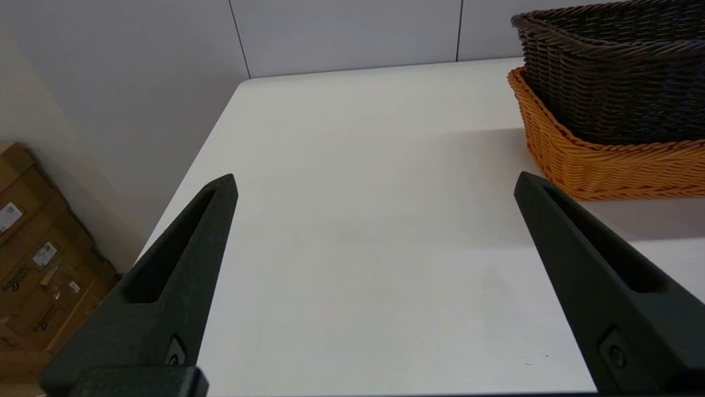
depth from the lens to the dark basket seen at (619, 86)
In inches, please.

~12.3 inches

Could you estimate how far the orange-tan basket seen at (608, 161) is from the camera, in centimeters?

~33.4 centimeters

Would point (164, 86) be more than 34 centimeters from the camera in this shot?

yes

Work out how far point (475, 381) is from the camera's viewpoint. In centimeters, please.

~27.1 centimeters

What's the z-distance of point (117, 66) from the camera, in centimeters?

~67.5 centimeters

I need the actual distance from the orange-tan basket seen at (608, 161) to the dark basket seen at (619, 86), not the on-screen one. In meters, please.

~0.066 meters

